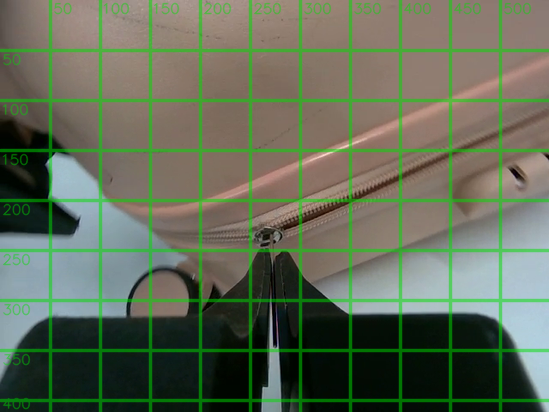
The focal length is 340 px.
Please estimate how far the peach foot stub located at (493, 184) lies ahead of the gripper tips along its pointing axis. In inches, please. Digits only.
1.5

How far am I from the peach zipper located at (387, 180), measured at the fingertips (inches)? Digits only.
2.4

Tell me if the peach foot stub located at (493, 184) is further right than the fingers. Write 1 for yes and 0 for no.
1

